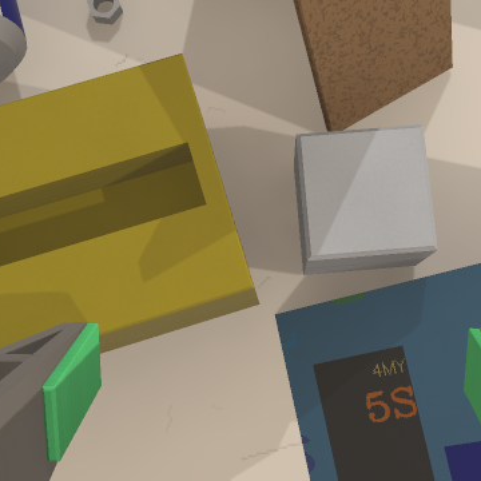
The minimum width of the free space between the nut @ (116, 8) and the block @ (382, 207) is 7.7 centimetres.
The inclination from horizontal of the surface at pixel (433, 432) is 26 deg.
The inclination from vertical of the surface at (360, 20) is 25 deg.
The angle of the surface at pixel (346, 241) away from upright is 90 deg.
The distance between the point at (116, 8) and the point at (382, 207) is 11.3 centimetres.
